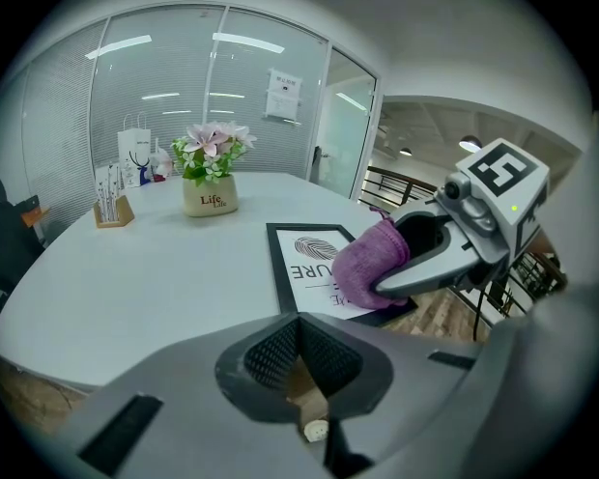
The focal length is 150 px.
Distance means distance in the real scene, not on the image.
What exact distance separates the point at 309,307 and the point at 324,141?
8.596ft

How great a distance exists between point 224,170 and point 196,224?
12.0 centimetres

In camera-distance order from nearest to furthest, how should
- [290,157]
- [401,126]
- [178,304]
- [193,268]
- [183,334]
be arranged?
[183,334] → [178,304] → [193,268] → [290,157] → [401,126]

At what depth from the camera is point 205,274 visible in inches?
5.91

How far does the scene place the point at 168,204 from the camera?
309 mm

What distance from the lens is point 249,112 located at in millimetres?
1019

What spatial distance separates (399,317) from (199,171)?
1.209 feet

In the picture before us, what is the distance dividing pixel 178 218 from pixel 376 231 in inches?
13.80

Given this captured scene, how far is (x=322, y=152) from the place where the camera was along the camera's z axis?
7.493 feet

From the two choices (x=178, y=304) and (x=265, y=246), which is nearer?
(x=178, y=304)

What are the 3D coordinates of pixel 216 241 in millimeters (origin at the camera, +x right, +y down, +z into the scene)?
(-128, 4, 208)

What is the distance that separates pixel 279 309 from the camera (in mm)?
131

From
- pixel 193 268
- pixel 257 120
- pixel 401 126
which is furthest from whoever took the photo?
pixel 401 126

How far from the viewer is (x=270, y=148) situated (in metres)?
1.290

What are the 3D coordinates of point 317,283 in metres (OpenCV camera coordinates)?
(0.020, 0.050, 0.160)

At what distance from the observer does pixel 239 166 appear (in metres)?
1.239

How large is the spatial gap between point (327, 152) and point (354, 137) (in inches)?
20.34

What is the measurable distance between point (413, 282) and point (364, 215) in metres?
0.355

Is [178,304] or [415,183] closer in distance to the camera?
[178,304]

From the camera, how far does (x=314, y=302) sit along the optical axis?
0.137 metres

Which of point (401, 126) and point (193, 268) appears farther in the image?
point (401, 126)

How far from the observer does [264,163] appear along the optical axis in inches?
52.91

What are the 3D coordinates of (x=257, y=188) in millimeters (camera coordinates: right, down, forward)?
(-159, -193, 523)
